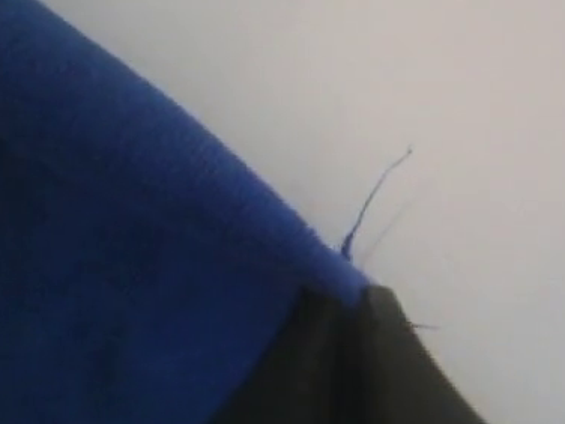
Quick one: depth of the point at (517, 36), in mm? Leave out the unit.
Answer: 213
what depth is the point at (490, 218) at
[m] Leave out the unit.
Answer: 0.194
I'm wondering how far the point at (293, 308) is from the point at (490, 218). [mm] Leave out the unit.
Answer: 103
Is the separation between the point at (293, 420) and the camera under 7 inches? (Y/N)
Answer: Y
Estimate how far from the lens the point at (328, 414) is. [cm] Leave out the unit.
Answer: 8.8
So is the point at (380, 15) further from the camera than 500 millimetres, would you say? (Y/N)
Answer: N
